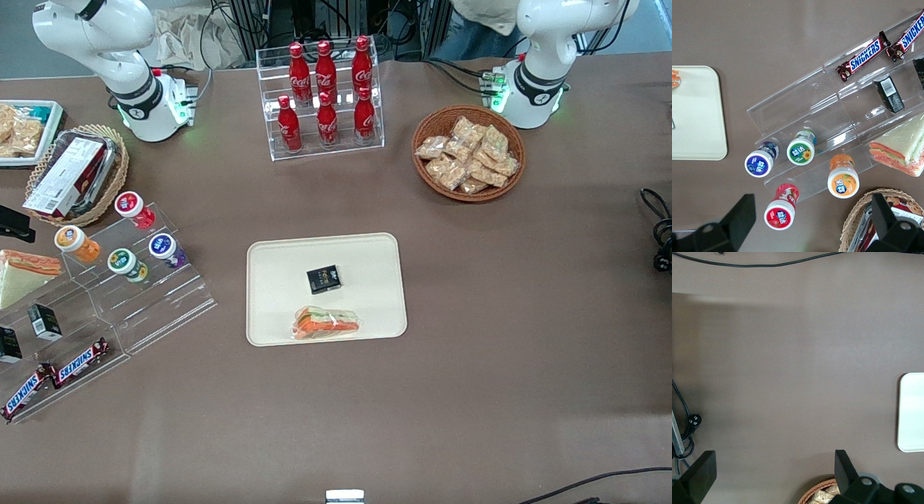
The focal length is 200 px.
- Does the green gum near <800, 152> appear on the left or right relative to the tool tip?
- Left.
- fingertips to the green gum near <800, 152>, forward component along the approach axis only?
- About 0.248 m.
